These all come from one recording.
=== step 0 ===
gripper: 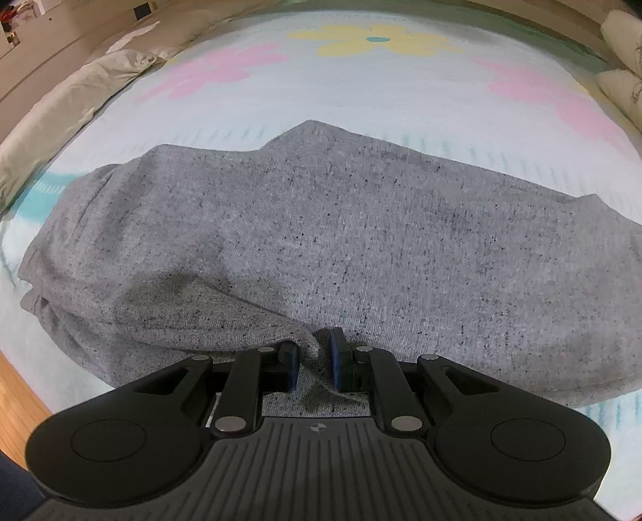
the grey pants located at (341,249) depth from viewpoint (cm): 16
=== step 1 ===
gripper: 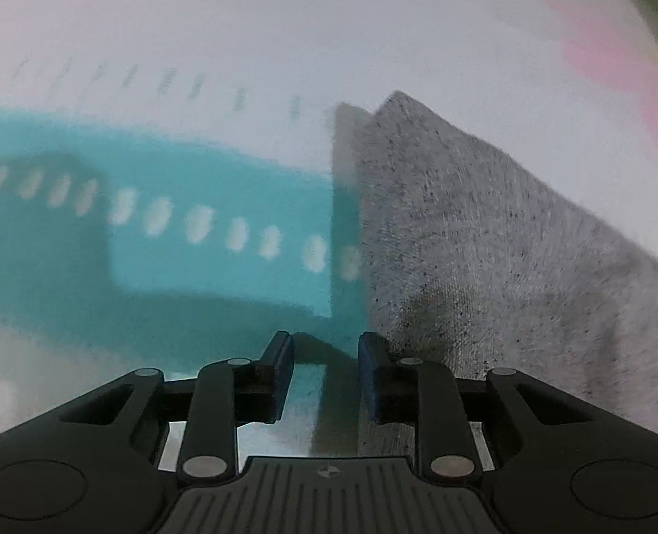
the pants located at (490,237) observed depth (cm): 16
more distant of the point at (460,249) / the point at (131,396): point at (460,249)
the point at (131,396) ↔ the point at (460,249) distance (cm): 13
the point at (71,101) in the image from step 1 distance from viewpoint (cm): 15
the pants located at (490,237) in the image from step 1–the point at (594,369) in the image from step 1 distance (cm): 8
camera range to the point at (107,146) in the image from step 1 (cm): 15
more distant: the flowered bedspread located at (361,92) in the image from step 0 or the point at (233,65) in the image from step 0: point at (233,65) in the image from step 0
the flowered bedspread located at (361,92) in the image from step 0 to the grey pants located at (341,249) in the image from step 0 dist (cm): 28
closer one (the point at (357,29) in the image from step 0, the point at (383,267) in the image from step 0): point at (383,267) in the image from step 0
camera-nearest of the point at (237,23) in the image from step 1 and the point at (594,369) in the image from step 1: point at (594,369) in the image from step 1
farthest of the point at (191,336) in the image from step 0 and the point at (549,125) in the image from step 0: point at (549,125) in the image from step 0
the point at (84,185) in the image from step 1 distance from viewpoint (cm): 14
